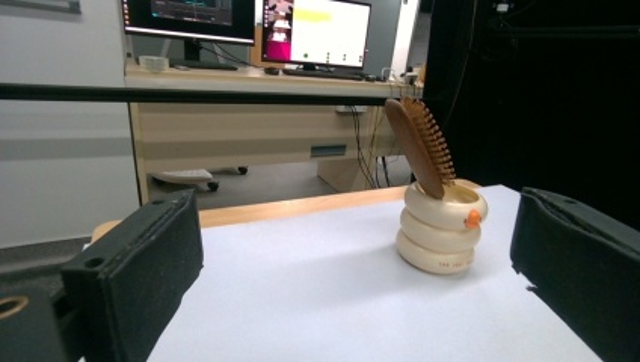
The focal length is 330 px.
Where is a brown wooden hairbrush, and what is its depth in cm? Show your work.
Location: (414, 125)
Edge pixels: (401, 98), (443, 187)
Apparent size = √((443 − 401)² + (187 − 98)²) = 98 px
Physical size ≈ 11.3 cm
Distance = focal length × physical size / apparent size = 330 × 11.3 / 98 = 38.1 cm
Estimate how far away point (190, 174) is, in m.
1.965
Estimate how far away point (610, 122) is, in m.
1.156
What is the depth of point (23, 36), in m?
1.056
